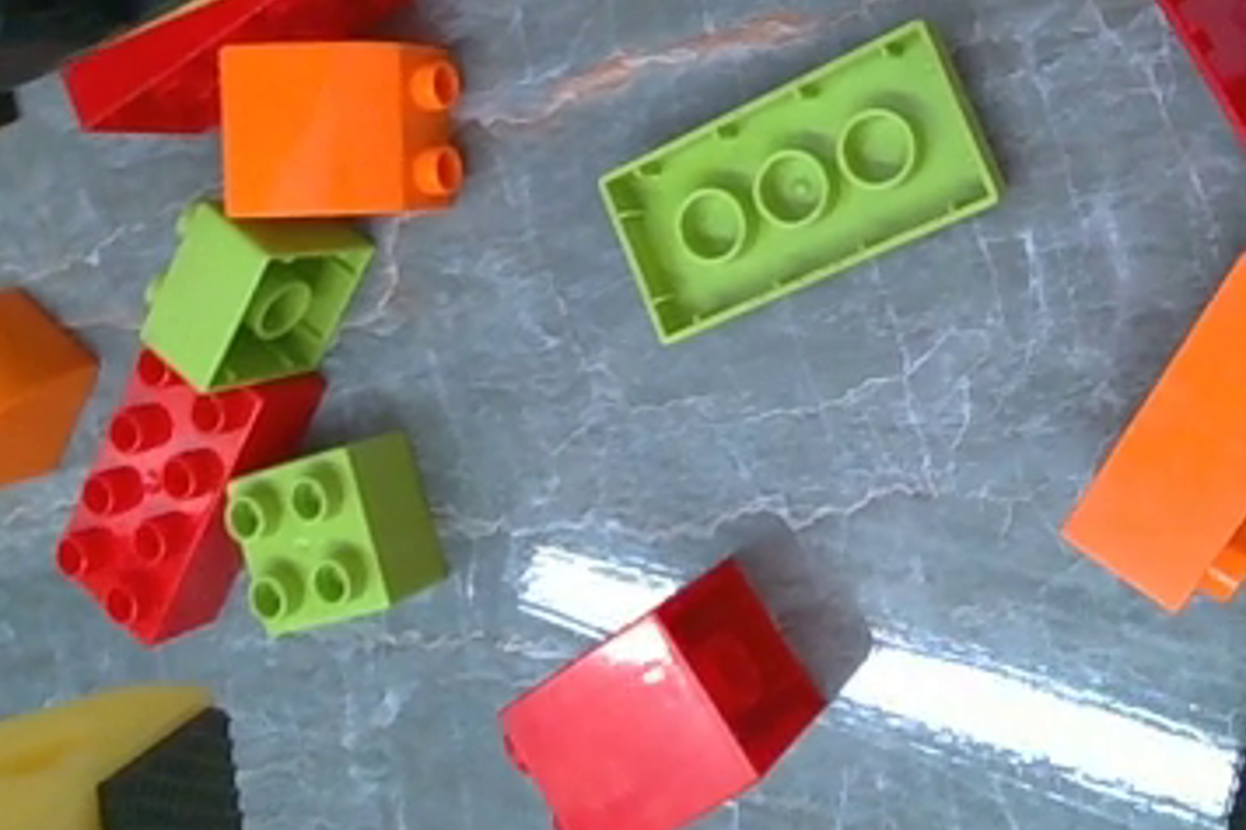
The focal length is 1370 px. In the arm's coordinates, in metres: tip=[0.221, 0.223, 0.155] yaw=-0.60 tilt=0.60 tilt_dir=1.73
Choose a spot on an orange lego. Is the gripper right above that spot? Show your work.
Orange lego: at (1223, 439)
Going straight down, the gripper lands at: (1100, 426)
Error right in the picture ≈ 0.022 m
Error up in the picture ≈ 0.004 m
Picture right, in the arm's axes = (cos(yaw), sin(yaw)) = (cos(-0.60), sin(-0.60)) = (0.825, -0.565)
Picture up, in the arm's axes = (-sin(yaw), cos(yaw)) = (0.565, 0.825)
Move = error right × picture right + error up × picture up = 0.022 × (0.825, -0.565) + 0.004 × (0.565, 0.825) = (0.020, -0.009) m
New position = tip + move = (0.221, 0.223) + (0.020, -0.009) = (0.241, 0.214) m
Length of the move = √(0.020² + (-0.009)²) = 0.022 m
Lined up (within 0.02 m)? 0.022 ≥ 0.02, so no
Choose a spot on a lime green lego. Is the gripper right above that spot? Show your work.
Lime green lego: at (841, 166)
Going straight down, the gripper lands at: (1100, 426)
Error right in the picture ≈ -0.039 m
Error up in the picture ≈ 0.041 m
Picture right, in the arm's axes = (cos(yaw), sin(yaw)) = (cos(-0.60), sin(-0.60)) = (0.825, -0.565)
Picture up, in the arm's axes = (-sin(yaw), cos(yaw)) = (0.565, 0.825)
Move = error right × picture right + error up × picture up = -0.039 × (0.825, -0.565) + 0.041 × (0.565, 0.825) = (-0.009, 0.056) m
New position = tip + move = (0.221, 0.223) + (-0.009, 0.056) = (0.212, 0.279) m
Length of the move = √((-0.009)² + 0.056²) = 0.057 m
Lined up (within 0.02 m)? 0.057 ≥ 0.02, so no
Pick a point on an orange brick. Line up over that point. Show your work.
Orange brick: at (337, 124)
Going straight down, the gripper lands at: (1100, 426)
Error right in the picture ≈ -0.131 m
Error up in the picture ≈ 0.050 m
Picture right, in the arm's axes = (cos(yaw), sin(yaw)) = (cos(-0.60), sin(-0.60)) = (0.825, -0.565)
Picture up, in the arm's axes = (-sin(yaw), cos(yaw)) = (0.565, 0.825)
Move = error right × picture right + error up × picture up = -0.131 × (0.825, -0.565) + 0.050 × (0.565, 0.825) = (-0.080, 0.115) m
New position = tip + move = (0.221, 0.223) + (-0.080, 0.115) = (0.141, 0.338) m
Length of the move = √((-0.080)² + 0.115²) = 0.140 m
Lined up already (within 0.02 m)? 0.140 ≥ 0.02, so no
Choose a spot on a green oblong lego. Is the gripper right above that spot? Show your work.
Green oblong lego: at (250, 295)
Going straight down, the gripper lands at: (1100, 426)
Error right in the picture ≈ -0.146 m
Error up in the picture ≈ 0.019 m
Picture right, in the arm's axes = (cos(yaw), sin(yaw)) = (cos(-0.60), sin(-0.60)) = (0.825, -0.565)
Picture up, in the arm's axes = (-sin(yaw), cos(yaw)) = (0.565, 0.825)
Move = error right × picture right + error up × picture up = -0.146 × (0.825, -0.565) + 0.019 × (0.565, 0.825) = (-0.110, 0.098) m
New position = tip + move = (0.221, 0.223) + (-0.110, 0.098) = (0.111, 0.321) m
Length of the move = √((-0.110)² + 0.098²) = 0.147 m
Lined up (within 0.02 m)? 0.147 ≥ 0.02, so no
